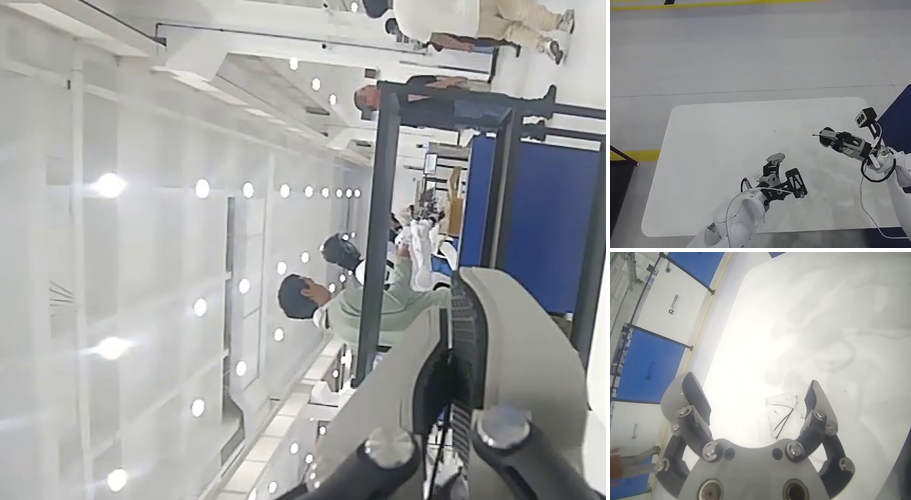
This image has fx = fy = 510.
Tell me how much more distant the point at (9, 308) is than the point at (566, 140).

2.57 m

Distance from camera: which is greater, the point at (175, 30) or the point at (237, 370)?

the point at (237, 370)

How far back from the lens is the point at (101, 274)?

5.09 m

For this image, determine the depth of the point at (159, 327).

5.69 m

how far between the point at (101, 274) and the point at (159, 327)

0.90 m

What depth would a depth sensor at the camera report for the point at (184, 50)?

5.56 m

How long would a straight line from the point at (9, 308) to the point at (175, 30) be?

3.05 m

